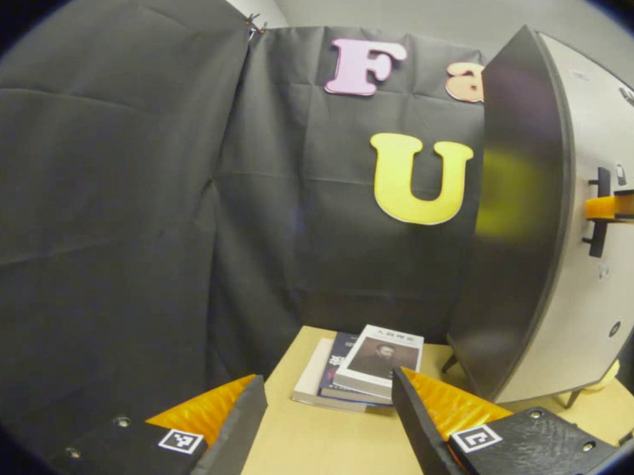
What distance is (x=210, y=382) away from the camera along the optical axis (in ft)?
2.720

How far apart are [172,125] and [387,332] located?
36.48 inches

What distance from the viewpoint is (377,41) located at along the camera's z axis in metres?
0.813

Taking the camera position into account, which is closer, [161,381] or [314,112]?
[161,381]

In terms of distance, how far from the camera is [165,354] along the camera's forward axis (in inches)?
25.93

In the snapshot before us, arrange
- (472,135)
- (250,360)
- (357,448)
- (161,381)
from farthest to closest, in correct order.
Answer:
(250,360) > (472,135) > (161,381) > (357,448)

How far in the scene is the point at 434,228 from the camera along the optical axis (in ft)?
2.650

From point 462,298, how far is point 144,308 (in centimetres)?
86.0

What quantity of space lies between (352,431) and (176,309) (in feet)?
2.006

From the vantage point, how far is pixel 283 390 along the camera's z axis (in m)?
0.549

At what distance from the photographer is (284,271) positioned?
0.887 metres

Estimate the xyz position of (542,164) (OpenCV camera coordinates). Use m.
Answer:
(0.378, -0.146, 0.322)

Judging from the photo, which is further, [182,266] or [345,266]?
[345,266]

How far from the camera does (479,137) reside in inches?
29.95

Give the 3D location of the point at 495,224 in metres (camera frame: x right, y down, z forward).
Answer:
(0.393, -0.036, 0.505)

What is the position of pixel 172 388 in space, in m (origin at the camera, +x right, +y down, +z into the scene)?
(-0.478, 0.553, 0.659)

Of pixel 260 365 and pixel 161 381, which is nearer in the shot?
pixel 161 381

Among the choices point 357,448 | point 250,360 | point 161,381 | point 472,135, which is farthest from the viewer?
point 250,360

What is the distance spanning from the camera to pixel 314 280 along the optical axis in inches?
35.00

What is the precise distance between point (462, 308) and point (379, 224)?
387 mm

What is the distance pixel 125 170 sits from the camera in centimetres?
55.6

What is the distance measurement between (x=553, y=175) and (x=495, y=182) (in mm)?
232

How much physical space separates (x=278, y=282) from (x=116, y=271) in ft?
1.716
